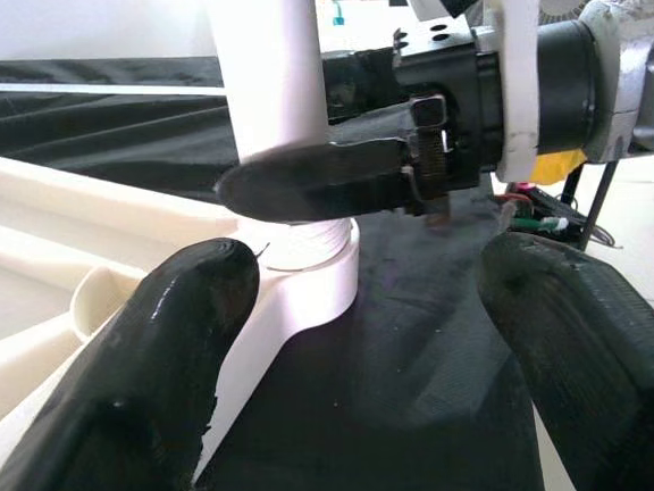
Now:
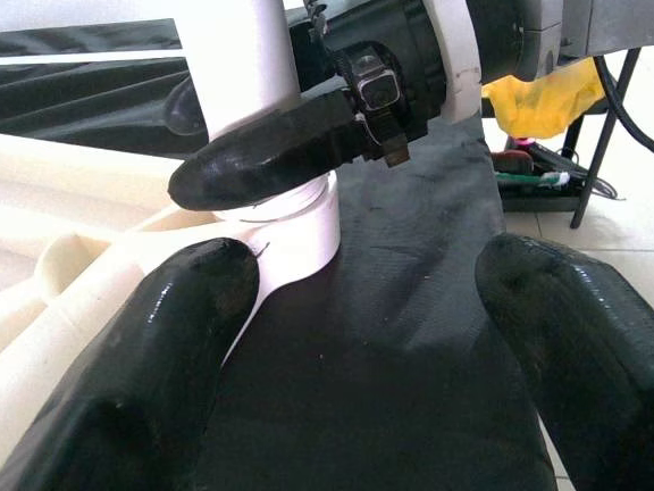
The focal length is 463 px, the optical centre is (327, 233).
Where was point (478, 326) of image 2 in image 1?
[487, 381]
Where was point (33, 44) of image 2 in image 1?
[60, 73]
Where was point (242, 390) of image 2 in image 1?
[259, 433]
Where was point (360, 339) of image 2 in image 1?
[373, 388]
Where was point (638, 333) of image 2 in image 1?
on the gripper
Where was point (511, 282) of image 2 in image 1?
on the gripper
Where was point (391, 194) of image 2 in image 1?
[404, 246]
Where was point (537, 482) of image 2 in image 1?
out of view
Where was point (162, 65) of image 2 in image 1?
[186, 102]
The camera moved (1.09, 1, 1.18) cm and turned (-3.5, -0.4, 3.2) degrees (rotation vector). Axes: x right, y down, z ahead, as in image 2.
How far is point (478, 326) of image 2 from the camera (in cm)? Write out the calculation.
In image 1: (487, 381)
Lens distortion: small
With the camera's turn undone = (487, 381) rotated by (3.5, 0.4, -3.2) degrees = (495, 342)
Parallax in x = 495 - 478 = 17 px
Pixels from centre = 495 - 327 = 168 px
Depth = (focal length * move right - pixels from centre * move ahead) / parallax = (463 * 1.09 - 168 * 1.18) / 17 = (504.67 - 198.24) / 17 = 306.43 / 17 = 18.0 cm
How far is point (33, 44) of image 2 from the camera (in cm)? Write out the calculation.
In image 1: (60, 73)
Lens distortion: small
With the camera's turn undone = (60, 73) rotated by (3.5, 0.4, -3.2) degrees = (49, 57)
Parallax in x = 49 - 33 = 16 px
Pixels from centre = 49 - 327 = -278 px
Depth = (focal length * move right - pixels from centre * move ahead) / parallax = (463 * 1.09 - (-278) * 1.18) / 16 = (504.67 - (-328.04)) / 16 = 832.71 / 16 = 52.0 cm
